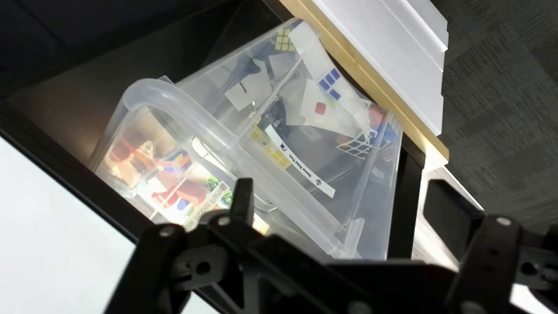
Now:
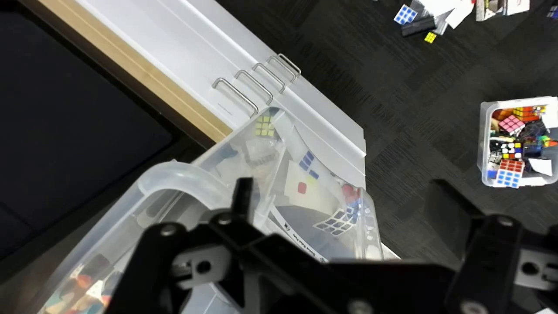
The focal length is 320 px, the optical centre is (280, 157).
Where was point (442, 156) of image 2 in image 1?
[538, 66]
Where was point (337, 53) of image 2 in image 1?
out of view
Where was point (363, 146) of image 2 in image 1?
[445, 40]
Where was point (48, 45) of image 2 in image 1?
out of view
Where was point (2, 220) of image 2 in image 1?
[27, 27]
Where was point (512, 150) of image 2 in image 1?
out of view
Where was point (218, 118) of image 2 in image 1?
out of view
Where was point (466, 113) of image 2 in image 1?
out of view
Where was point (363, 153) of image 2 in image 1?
[444, 47]
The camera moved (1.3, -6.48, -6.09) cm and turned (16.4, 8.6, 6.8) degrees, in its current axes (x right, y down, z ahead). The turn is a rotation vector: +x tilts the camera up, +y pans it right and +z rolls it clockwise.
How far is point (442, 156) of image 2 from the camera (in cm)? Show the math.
In image 1: (538, 66)
Lens distortion: small
Without the rotation = (538, 66) rotated by (-16.4, -8.6, -6.8) degrees = (452, 141)
Shift in y = 141 − 156 = -15 px
Pixels from centre = 141 − 157 = -16 px
Depth = (focal length × move down − pixels from centre × move ahead) / shift = (320 × (-6.48) − (-16) × (-6.09)) / (-15) = (-2073.6 − 97.44) / (-15) = -2171.04 / (-15) = 144.7 cm
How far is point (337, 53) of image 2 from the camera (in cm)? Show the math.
In image 1: out of view, so can't triangulate
Depth ≈ 137.1 cm
